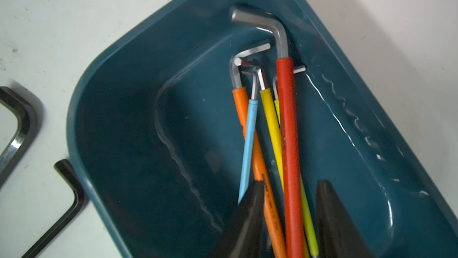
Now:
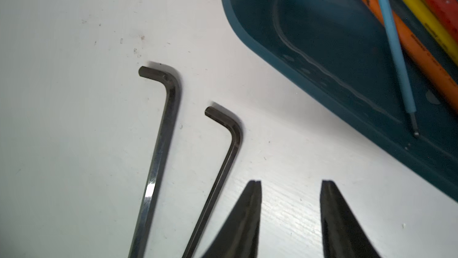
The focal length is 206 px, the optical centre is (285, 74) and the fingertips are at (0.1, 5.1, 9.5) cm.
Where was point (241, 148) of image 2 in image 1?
[82, 211]
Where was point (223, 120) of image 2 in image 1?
[70, 181]
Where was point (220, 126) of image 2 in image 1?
[66, 184]
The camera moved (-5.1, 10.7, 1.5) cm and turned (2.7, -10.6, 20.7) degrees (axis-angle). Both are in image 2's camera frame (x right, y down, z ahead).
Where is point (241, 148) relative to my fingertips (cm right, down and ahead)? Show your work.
In image 1: (82, 211)
Lens distortion: small
With the camera's turn undone = (82, 211) rotated by (-2.7, 10.6, -20.7) degrees = (194, 259)
Parallax in y = 259 - 148 = 111 px
Pixels from centre = 259 - 74 = 185 px
Depth = (focal length × move down - pixels from centre × move ahead) / parallax = (206 × 10.7 - 185 × 1.5) / 111 = (2204.2 - 277.5) / 111 = 1926.7 / 111 = 17.4 cm
Right of the camera ≈ -3.7 cm
Down from the camera ≈ 5.8 cm
From the fingertips = (right, down, depth) - fingertips = (-3.7, 5.8, 17.4) - (0.1, 5.1, 9.5) = (-3.8, 0.7, 7.9) cm
Between the fingers? no
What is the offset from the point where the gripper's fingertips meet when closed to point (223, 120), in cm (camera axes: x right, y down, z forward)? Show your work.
In image 1: (70, 181)
Lens distortion: small
With the camera's turn undone = (70, 181) rotated by (-2.7, 10.6, -20.7) degrees = (176, 234)
Parallax in y = 234 - 120 = 114 px
Pixels from centre = 234 - 74 = 160 px
Depth = (focal length × move down - pixels from centre × move ahead) / parallax = (206 × 10.7 - 160 × 1.5) / 114 = (2204.2 - 240) / 114 = 1964.2 / 114 = 17.2 cm
Right of the camera ≈ -5.2 cm
Down from the camera ≈ 3.5 cm
From the fingertips = (right, down, depth) - fingertips = (-5.2, 3.5, 17.2) - (0.1, 5.1, 9.5) = (-5.3, -1.6, 7.7) cm
Between the fingers? no
